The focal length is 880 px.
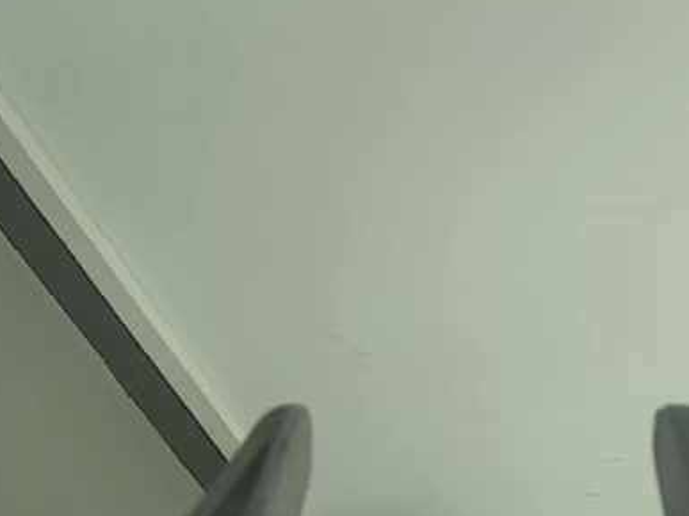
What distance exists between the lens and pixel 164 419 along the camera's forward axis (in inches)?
30.91

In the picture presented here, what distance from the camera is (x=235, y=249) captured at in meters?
0.686

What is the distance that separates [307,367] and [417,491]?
16.6cm

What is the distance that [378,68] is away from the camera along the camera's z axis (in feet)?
1.952

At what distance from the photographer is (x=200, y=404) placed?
764 millimetres

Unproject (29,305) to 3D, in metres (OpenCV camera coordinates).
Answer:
(-0.245, 0.040, 0.725)

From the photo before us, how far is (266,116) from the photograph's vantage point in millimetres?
627

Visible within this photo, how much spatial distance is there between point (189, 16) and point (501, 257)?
0.270 meters

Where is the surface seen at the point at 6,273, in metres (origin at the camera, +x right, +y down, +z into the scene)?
(-0.258, 0.014, 0.716)

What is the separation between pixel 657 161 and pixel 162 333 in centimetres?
41.5

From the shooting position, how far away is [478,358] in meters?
0.699

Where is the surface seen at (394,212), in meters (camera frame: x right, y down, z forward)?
(0.038, -0.032, 0.646)

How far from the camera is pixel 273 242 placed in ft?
2.221

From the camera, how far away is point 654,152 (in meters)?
0.587

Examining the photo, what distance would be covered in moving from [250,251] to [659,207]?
0.308 m

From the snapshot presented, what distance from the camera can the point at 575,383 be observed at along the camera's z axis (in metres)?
0.693

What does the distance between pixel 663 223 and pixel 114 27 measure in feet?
1.307

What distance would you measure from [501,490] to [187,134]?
0.406 m
